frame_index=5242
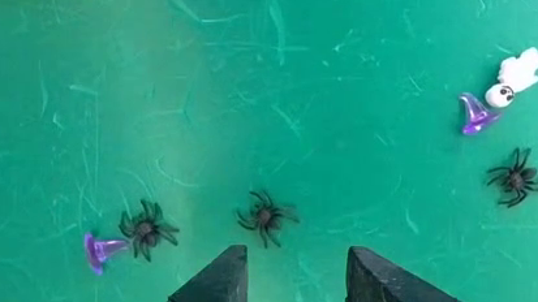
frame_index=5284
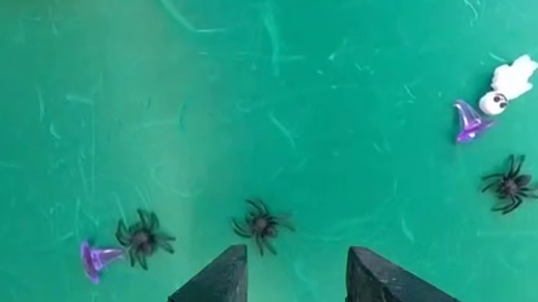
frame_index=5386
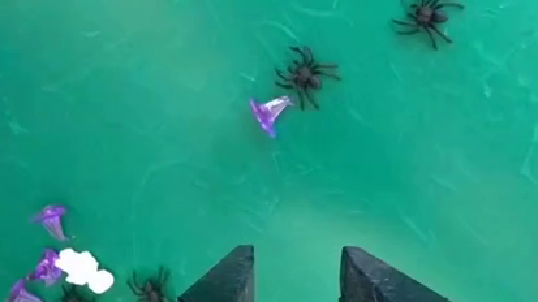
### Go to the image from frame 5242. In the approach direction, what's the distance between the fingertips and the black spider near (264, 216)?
0.127 m

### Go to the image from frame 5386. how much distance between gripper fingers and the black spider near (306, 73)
0.147 m

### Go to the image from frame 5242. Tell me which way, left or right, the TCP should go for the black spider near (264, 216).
Left

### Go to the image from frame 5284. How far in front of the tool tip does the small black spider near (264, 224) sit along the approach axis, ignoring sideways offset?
0.126 m

